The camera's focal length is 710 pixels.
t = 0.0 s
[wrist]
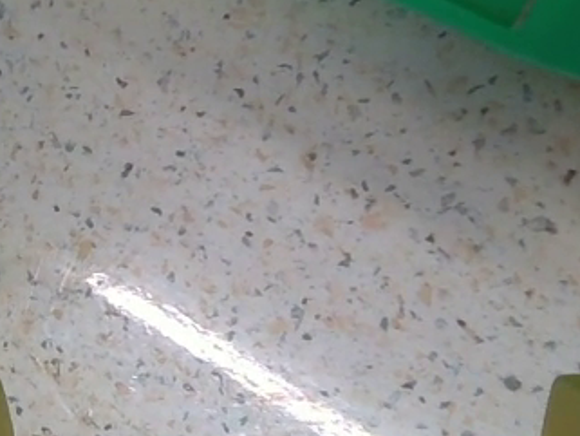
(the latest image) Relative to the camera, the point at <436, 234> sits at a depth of 0.163 m.
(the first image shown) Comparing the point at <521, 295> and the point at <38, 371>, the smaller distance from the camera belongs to the point at <521, 295>.
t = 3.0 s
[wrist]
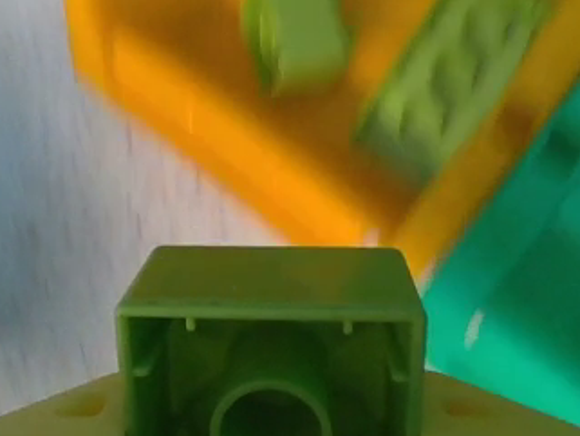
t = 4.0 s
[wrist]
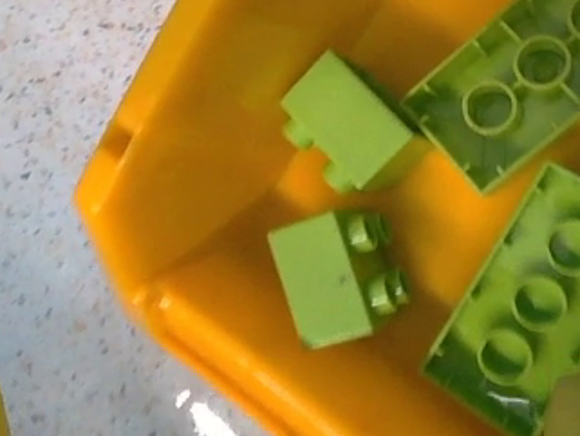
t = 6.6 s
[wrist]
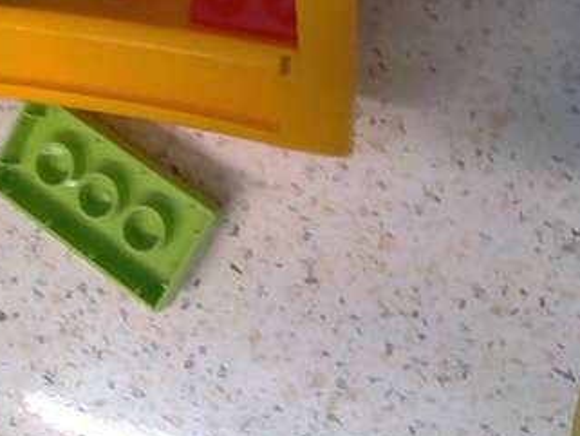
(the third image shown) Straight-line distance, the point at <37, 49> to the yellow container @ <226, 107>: 0.126 m.
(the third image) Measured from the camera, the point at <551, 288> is 0.178 m away.
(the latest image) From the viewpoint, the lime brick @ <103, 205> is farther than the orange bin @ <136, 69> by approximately 0.041 m.
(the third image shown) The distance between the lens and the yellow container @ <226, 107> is 0.166 m.
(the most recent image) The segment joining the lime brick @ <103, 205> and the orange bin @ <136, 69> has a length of 0.053 m.
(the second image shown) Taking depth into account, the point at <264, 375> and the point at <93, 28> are 0.141 m apart.
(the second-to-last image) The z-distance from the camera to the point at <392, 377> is 0.195 m.
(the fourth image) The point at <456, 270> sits 0.180 m from the camera.
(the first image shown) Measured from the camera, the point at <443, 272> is 0.164 m away.
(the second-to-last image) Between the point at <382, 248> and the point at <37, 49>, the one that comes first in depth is the point at <382, 248>.
